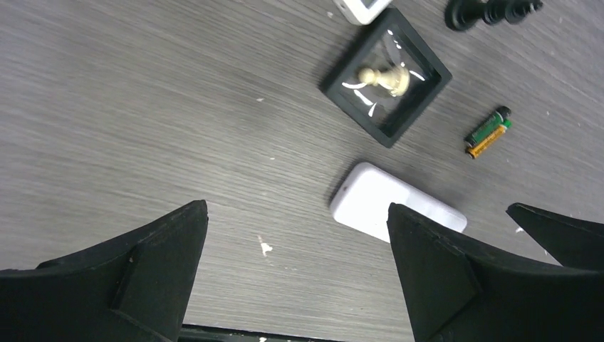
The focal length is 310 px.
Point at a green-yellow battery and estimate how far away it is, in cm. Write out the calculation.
Position in the image: (502, 113)
Edge pixels: (467, 144), (508, 108)
Size in pixels = sqrt((508 - 467)**2 + (144 - 108)**2) = 55 px
Real size ~ 4.3 cm
Distance from the camera = focal length * real size / size in pixels = 310 * 4.3 / 55 = 24.2 cm
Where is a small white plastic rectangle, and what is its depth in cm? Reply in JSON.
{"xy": [372, 189], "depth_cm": 24.8}
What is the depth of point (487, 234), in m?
0.326
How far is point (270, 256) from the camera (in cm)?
27.2
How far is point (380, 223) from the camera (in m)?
0.264
